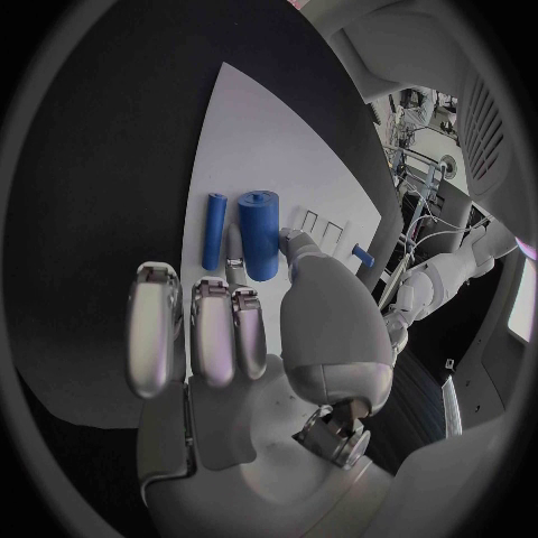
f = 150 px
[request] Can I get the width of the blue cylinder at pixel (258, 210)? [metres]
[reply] 0.030 m
